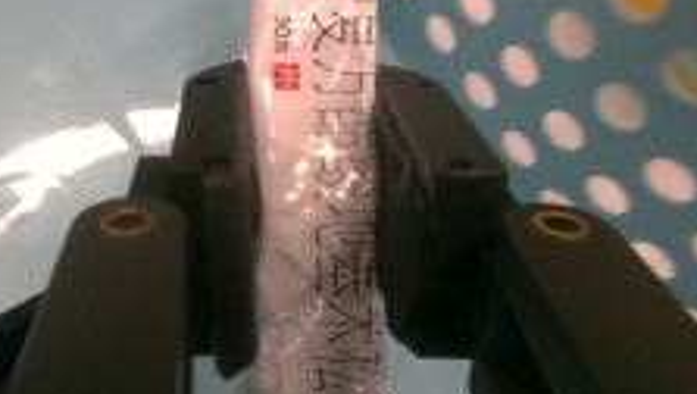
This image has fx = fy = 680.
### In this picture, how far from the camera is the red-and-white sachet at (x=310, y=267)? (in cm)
9.1 cm

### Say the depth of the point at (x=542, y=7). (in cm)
12.3 cm

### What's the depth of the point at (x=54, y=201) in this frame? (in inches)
5.6 in

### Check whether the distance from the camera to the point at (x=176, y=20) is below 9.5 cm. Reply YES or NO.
NO

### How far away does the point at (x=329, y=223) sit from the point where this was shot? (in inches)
3.6 in

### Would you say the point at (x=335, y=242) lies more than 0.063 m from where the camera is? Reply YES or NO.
YES

